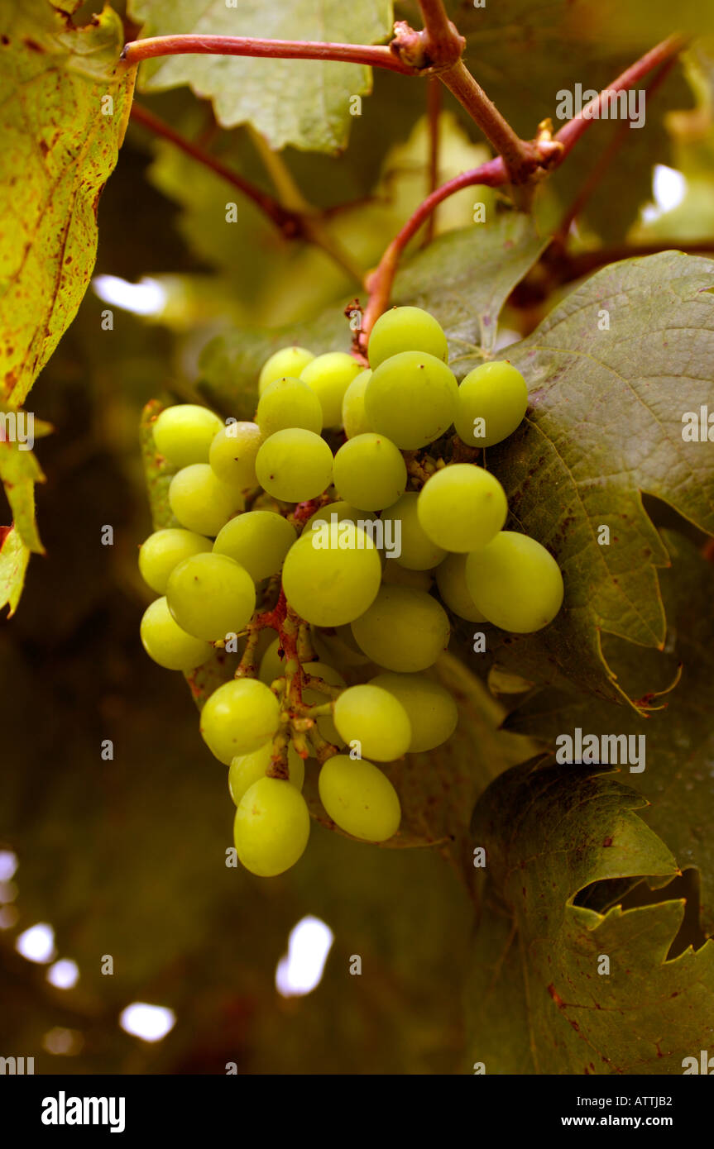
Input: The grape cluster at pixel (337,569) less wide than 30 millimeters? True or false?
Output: false
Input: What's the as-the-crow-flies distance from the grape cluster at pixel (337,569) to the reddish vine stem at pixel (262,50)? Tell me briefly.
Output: That's roughly 106 millimeters.
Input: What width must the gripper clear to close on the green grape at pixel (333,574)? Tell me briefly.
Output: Just about 18 millimeters.
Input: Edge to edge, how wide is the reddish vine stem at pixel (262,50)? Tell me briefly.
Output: 4 millimeters
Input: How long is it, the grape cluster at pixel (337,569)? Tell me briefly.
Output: 103 millimeters or so.
